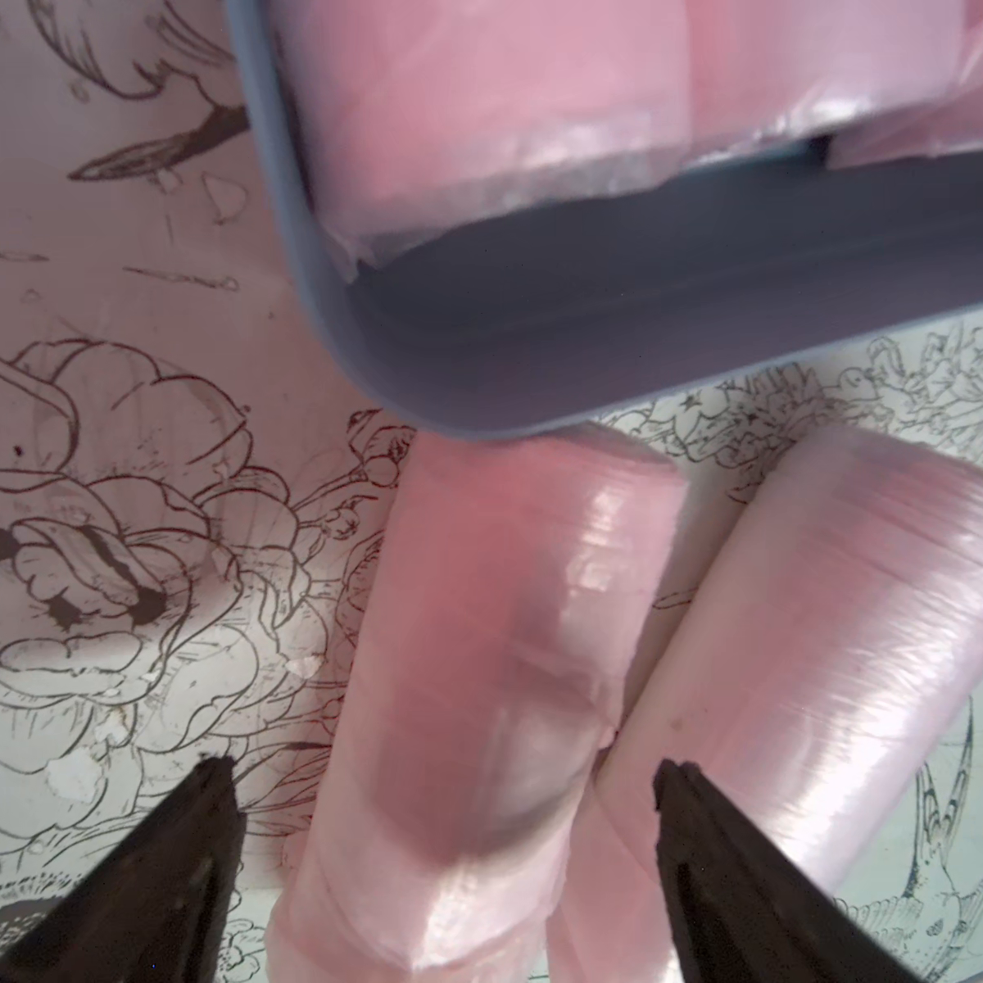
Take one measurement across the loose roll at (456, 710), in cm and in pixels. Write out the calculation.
True size ≈ 4.6 cm
Endpoints: (350, 679), (599, 753)
Apparent size = √((599 − 350)² + (753 − 679)²) = 260 px
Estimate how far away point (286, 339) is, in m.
0.11
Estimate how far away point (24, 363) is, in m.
0.10
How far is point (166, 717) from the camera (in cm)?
12.5
